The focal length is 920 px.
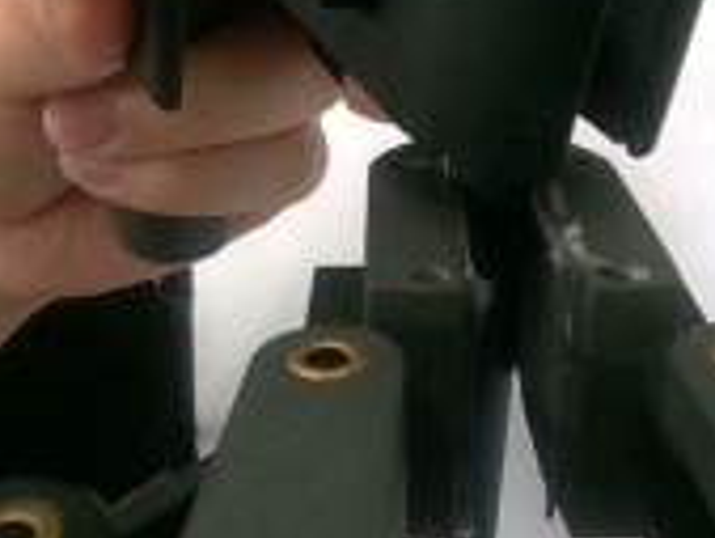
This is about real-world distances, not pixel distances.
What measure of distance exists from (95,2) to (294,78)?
4.6 cm

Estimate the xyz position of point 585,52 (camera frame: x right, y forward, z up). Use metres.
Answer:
(0.017, 0.065, 0.016)

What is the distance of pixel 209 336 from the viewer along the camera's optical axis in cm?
38.7

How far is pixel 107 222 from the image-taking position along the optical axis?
19.3 cm

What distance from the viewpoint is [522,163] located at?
0.071 metres

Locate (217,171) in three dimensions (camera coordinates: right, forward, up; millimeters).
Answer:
(-25, 169, 18)

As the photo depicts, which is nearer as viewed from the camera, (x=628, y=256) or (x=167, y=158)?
(x=628, y=256)

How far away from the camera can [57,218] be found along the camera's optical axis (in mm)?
195

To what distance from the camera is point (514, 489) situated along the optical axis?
0.755 ft

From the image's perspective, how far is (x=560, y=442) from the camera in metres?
0.082

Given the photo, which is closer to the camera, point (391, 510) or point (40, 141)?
point (391, 510)

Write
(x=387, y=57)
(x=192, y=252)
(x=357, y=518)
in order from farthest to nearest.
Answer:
(x=192, y=252) → (x=387, y=57) → (x=357, y=518)

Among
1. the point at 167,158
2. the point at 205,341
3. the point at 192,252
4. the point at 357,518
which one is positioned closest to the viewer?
the point at 357,518

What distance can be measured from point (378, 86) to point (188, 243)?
0.112 metres

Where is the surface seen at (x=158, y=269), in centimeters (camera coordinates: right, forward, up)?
(-4.2, 20.1, 0.0)

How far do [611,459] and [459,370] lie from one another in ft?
0.052

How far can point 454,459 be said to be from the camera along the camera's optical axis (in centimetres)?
8.2

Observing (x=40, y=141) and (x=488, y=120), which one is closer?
(x=488, y=120)

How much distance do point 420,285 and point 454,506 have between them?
0.022m

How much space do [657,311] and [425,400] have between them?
2.1cm

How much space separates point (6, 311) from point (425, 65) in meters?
0.169

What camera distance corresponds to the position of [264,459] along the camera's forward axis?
6.2 centimetres

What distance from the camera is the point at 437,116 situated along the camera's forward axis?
0.072 m
